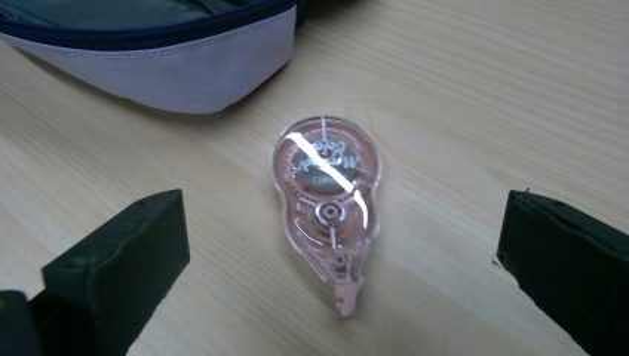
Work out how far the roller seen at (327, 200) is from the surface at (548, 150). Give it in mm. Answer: 122 mm
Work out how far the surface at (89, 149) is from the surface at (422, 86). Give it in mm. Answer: 188 mm
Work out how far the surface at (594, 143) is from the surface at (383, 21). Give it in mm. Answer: 146 mm
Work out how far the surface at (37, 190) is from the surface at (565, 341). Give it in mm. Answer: 239 mm
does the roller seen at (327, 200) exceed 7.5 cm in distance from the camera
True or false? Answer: true
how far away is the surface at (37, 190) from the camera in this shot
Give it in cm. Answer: 15.6 cm
